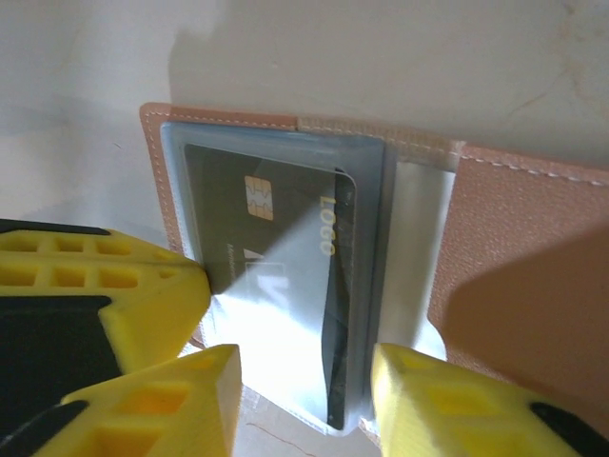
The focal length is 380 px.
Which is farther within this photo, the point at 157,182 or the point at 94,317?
the point at 157,182

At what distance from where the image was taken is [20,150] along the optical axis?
0.20m

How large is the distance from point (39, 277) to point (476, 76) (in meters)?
0.11

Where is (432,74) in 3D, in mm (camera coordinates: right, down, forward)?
(27, -31, 76)

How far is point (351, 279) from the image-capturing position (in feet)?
0.31

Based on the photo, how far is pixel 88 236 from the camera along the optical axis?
12.0 centimetres

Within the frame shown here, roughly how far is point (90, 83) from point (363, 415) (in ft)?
0.51

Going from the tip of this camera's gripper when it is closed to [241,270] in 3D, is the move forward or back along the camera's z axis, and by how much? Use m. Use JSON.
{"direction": "forward", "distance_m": 0.021}

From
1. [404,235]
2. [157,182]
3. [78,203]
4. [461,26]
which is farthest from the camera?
[78,203]

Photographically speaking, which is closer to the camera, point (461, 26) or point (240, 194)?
point (461, 26)

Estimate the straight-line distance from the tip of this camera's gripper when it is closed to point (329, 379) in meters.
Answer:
0.02

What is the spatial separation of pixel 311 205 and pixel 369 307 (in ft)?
0.11

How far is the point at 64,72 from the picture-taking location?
147mm

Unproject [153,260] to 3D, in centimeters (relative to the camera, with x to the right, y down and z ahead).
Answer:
(-4.7, 1.0, 11.8)

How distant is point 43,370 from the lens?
88 millimetres

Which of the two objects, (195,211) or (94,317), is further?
(195,211)

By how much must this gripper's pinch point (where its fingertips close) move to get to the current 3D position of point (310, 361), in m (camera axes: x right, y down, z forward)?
(0.001, 0.006, 0.019)

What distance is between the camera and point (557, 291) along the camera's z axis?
0.07 metres

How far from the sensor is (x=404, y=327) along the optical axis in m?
0.10

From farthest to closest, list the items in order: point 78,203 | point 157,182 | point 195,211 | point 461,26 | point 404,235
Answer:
point 78,203
point 157,182
point 195,211
point 404,235
point 461,26

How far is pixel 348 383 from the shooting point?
0.11 metres

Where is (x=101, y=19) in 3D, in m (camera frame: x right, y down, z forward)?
(-0.067, -0.069, 0.123)

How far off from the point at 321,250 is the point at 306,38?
51mm

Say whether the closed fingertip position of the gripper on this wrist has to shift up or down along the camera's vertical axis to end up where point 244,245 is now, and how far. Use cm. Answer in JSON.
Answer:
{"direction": "up", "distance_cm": 2.9}

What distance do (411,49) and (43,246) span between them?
0.11m

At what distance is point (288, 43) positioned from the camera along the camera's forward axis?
90mm

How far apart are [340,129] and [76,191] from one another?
0.15 m
